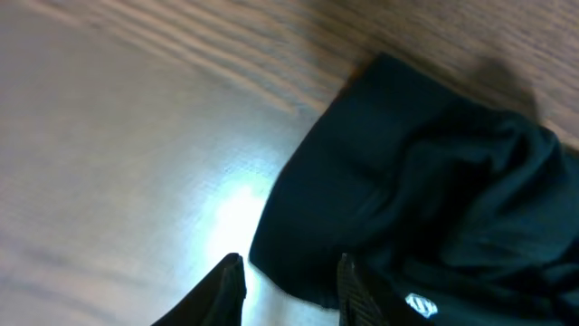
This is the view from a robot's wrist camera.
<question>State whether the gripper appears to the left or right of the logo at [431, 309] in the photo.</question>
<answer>left</answer>
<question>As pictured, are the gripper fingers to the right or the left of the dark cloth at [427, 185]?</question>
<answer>left</answer>
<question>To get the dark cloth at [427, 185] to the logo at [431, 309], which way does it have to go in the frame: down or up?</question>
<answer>down</answer>
